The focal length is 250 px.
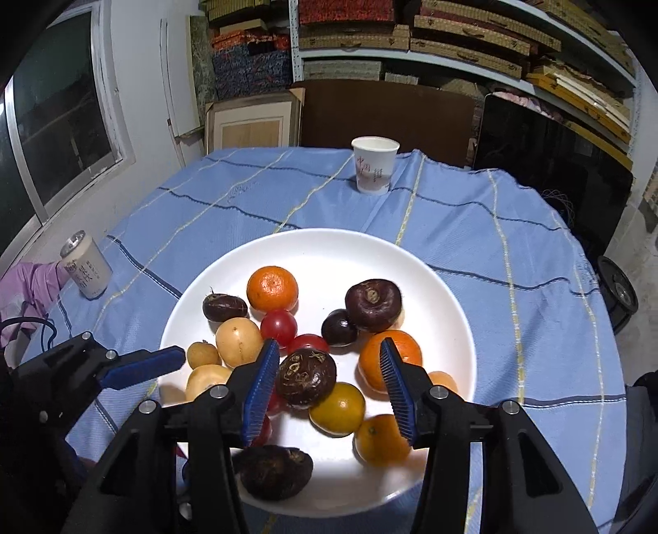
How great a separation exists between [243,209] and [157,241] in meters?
0.150

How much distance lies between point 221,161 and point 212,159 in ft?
0.149

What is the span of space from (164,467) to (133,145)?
4.882ft

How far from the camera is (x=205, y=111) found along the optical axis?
1.162 meters

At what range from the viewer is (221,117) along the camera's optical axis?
3.771 feet

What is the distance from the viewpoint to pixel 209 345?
0.183 m

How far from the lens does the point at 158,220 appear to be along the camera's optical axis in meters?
0.365

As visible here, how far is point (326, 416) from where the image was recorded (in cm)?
14.5

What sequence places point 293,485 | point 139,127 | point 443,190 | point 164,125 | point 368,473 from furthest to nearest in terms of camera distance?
point 164,125, point 139,127, point 443,190, point 368,473, point 293,485

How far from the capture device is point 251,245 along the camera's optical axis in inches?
9.84

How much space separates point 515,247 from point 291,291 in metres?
0.321

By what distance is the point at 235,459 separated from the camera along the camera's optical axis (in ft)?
0.408

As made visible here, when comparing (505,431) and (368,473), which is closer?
(505,431)

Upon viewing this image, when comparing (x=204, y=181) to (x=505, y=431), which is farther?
(x=204, y=181)

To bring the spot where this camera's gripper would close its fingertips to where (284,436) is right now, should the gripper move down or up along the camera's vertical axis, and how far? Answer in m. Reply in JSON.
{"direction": "down", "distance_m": 0.077}

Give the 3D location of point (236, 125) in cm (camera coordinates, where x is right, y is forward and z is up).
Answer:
(-52.6, 115.7, 86.5)

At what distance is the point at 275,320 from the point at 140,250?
0.299m

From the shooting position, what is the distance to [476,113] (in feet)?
2.664

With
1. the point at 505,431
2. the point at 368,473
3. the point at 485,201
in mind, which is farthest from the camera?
the point at 485,201

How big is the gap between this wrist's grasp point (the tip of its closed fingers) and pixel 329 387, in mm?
31

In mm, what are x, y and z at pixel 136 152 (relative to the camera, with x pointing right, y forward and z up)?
(-1020, 910, 674)

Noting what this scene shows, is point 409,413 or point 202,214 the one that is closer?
point 409,413

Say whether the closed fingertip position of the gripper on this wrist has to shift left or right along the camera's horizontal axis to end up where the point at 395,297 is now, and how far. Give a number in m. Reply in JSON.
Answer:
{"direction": "right", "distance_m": 0.044}

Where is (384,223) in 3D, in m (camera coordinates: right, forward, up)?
(0.074, 0.337, 0.078)

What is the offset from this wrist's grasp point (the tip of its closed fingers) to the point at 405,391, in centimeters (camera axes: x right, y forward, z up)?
(2.5, -4.9, -0.2)

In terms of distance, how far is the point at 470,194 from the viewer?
38.2 cm

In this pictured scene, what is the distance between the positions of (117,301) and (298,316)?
0.843ft
